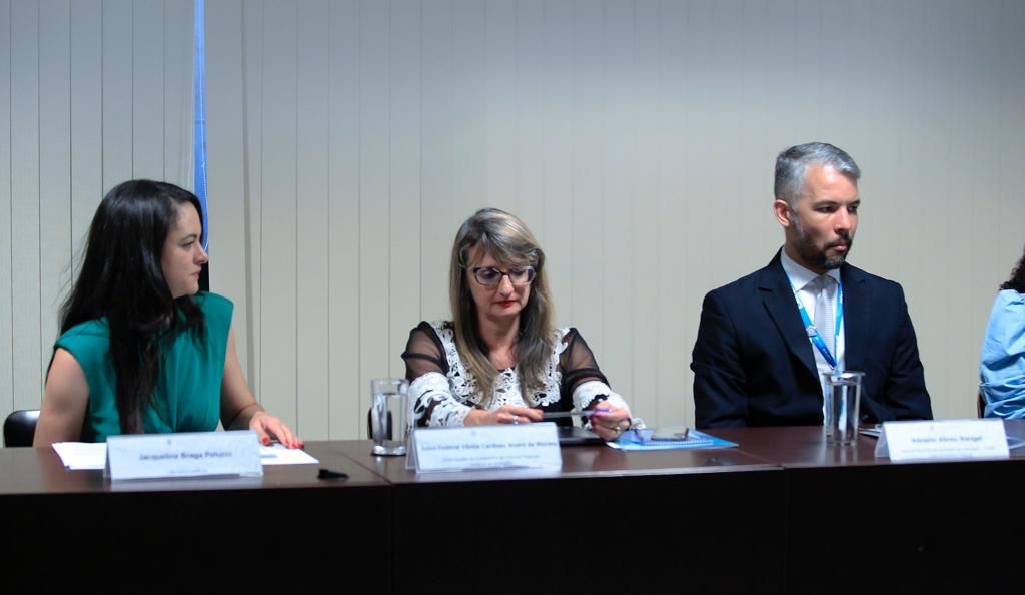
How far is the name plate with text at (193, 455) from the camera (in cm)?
377.6
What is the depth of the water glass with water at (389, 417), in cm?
407.4
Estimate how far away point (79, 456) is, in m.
3.982
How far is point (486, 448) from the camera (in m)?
3.902
